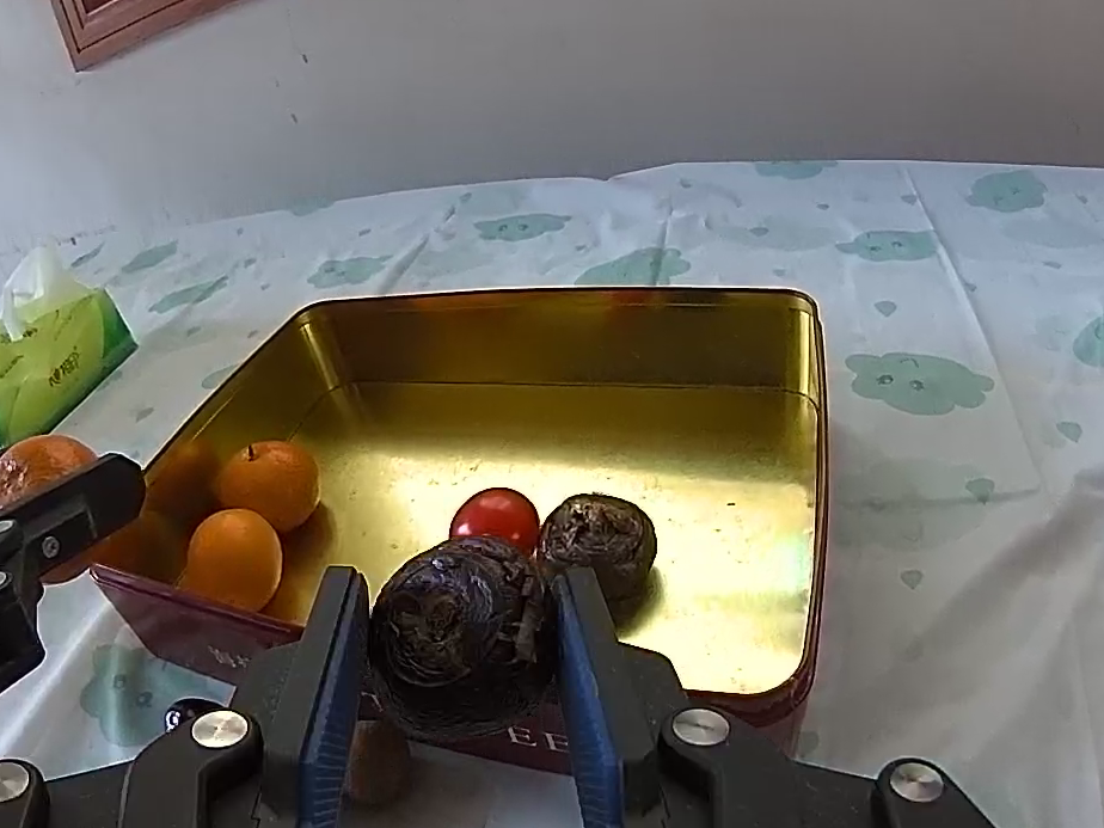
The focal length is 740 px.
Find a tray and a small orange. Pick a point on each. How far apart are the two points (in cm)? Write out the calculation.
Tray: pixel (672, 400), depth ≈ 29.9 cm
Small orange: pixel (273, 476), depth ≈ 27.9 cm
Offset in the image plane ≈ 16.4 cm
Depth offset = 29.9 - 27.9 = 2.0 cm
Distance = √(offset in the image plane² + depth offset²) = √(16.4² + 2.0²) = 16.5 cm
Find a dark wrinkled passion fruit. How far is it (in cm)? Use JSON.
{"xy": [465, 621], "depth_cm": 10.8}
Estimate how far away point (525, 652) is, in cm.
10.7
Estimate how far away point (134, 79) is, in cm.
81.2
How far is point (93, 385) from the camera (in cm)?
46.1
